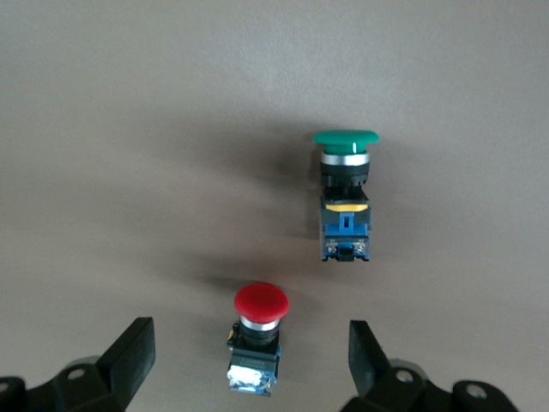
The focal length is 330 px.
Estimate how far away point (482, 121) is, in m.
0.207
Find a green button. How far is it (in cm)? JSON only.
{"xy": [345, 197], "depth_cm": 19.5}
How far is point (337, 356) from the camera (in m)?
0.265
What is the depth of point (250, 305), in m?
0.227
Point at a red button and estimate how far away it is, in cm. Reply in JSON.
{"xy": [257, 336], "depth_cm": 23.0}
